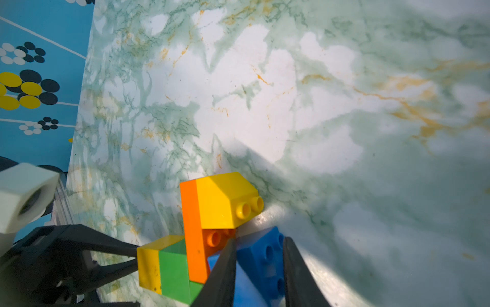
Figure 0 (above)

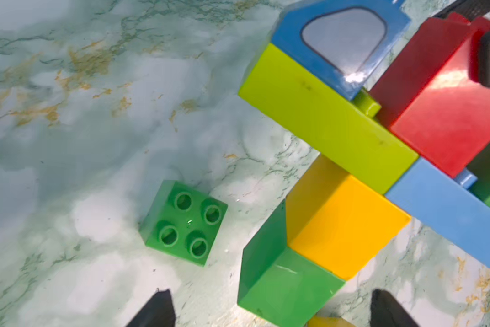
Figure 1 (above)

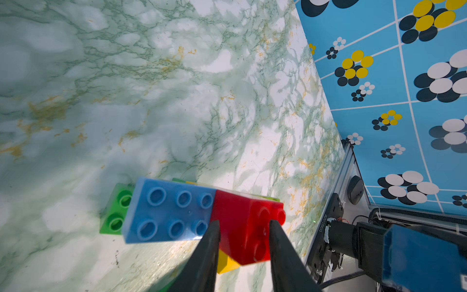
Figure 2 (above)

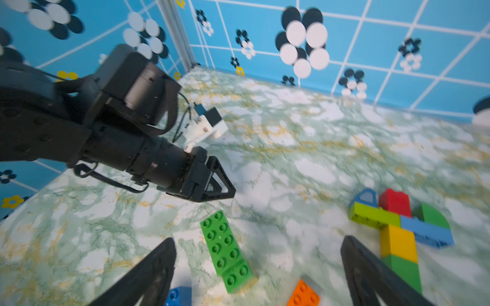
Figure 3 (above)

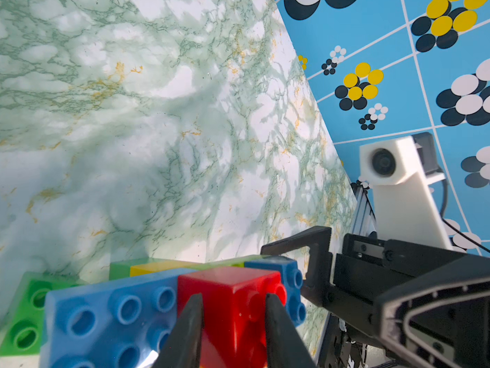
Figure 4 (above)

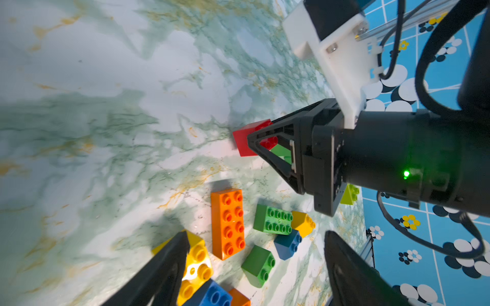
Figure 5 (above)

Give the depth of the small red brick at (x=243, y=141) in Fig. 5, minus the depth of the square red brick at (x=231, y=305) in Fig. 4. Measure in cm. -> 12.4
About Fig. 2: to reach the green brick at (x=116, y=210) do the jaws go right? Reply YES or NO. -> NO.
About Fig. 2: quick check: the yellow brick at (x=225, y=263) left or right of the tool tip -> left
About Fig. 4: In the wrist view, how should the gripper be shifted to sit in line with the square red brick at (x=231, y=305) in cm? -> 0.1 to the right, 1.0 up
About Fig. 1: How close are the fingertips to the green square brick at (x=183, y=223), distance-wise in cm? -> 7.2
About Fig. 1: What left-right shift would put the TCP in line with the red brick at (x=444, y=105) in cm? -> 6.0 to the right
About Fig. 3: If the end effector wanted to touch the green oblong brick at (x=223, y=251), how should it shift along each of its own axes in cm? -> 3.5 to the left, 9.1 down, 6.0 forward
